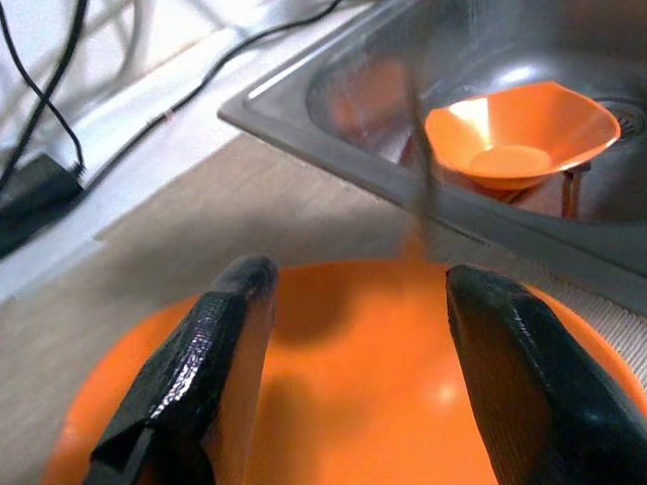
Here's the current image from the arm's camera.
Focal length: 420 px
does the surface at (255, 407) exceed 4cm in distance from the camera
Yes.
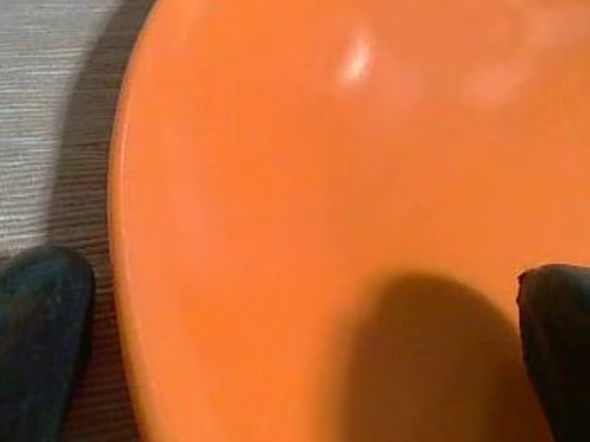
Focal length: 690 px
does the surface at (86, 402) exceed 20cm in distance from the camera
No.
